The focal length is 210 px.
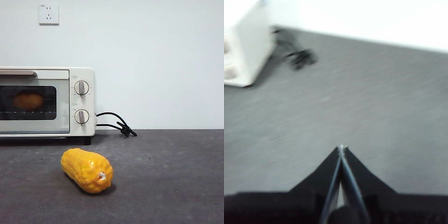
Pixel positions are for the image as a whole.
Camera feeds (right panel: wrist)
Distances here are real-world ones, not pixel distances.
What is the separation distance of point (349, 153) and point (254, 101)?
534 millimetres

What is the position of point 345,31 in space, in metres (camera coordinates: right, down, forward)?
(0.039, -0.324, 0.846)

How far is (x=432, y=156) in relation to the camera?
1.711 feet

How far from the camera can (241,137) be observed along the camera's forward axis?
0.515 metres

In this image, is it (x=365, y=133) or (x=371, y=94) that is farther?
(x=371, y=94)

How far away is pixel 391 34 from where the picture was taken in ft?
2.710

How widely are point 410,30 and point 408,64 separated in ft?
0.462

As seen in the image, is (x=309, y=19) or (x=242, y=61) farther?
(x=309, y=19)

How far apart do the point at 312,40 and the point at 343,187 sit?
0.785m

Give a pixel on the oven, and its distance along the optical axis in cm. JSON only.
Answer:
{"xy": [229, 52], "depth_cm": 48.6}

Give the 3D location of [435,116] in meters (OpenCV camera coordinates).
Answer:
(0.292, 0.013, 0.610)

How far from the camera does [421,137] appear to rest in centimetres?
55.7

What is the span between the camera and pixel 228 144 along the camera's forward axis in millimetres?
500

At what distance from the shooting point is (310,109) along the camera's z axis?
1.943ft

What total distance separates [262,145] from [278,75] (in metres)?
0.260

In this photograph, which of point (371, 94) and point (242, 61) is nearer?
point (242, 61)

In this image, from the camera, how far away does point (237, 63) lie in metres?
0.507

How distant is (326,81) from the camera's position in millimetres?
677
